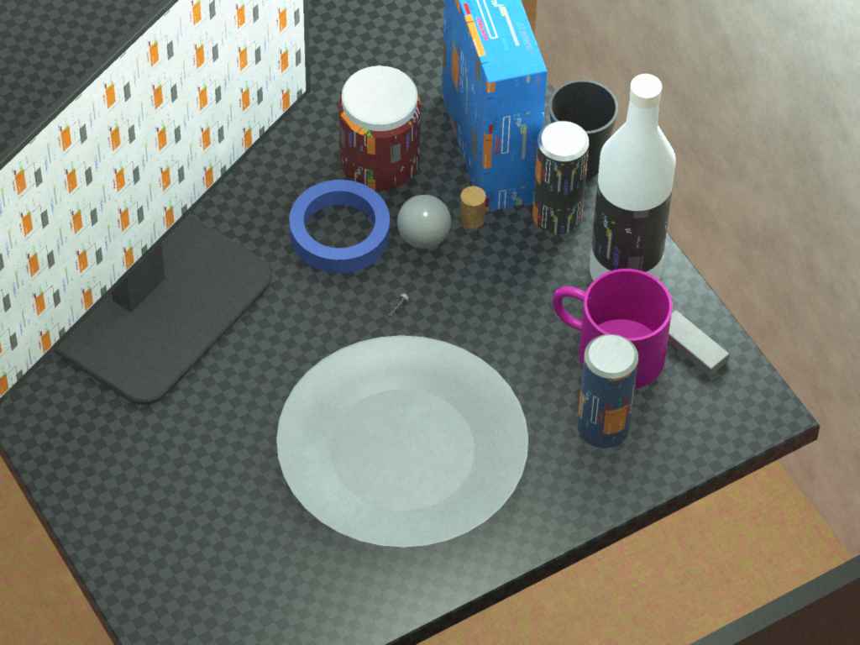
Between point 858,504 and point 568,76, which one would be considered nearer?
point 858,504

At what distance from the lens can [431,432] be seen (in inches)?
119.05

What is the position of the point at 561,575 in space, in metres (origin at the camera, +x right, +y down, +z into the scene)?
(0.170, 0.327, 3.850)

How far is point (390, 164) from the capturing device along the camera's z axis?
316.5cm

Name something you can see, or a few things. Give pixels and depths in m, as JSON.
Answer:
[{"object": "monitor", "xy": [134, 193], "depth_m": 2.941}]

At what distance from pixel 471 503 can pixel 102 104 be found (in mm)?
547

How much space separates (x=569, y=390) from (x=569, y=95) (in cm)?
33.6

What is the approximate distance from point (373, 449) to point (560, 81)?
117.7cm

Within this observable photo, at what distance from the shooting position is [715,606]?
12.553ft

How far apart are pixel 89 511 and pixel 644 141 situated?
66.3cm

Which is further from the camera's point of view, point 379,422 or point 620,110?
point 620,110

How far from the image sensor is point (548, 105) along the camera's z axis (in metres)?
3.156

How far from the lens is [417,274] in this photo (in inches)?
123.75

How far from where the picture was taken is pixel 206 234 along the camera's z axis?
124.29 inches

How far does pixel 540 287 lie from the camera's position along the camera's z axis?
10.287 feet

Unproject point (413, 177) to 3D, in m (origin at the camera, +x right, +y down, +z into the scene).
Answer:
(-0.018, -0.156, 3.217)

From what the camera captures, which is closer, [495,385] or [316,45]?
[495,385]

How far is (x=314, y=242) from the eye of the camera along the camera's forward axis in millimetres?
3136
